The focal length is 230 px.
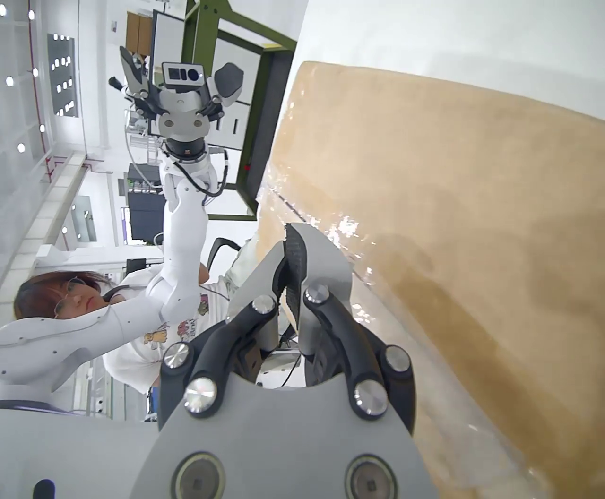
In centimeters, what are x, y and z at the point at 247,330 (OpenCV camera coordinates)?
(-1.5, 3.0, 7.5)

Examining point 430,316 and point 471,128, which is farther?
point 430,316

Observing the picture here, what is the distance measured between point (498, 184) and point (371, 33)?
359 mm

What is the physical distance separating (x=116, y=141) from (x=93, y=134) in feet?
1.418

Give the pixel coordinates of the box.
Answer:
[450, 212]

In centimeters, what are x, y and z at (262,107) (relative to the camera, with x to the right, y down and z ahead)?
(-12.9, -57.4, 96.3)

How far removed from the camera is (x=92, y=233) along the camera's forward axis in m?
5.358

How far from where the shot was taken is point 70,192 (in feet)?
16.348

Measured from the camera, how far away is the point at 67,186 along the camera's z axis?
496.7 cm

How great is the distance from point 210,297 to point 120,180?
5851 millimetres

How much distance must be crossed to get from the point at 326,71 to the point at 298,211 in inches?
4.66

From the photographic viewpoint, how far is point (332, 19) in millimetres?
370

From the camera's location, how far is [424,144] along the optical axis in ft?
0.375

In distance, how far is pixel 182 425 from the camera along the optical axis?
0.049 m

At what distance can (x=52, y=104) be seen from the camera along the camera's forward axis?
165.91 inches

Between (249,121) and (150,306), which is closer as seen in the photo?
(150,306)

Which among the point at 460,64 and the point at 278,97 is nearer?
the point at 460,64

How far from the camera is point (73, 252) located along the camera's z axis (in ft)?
16.743
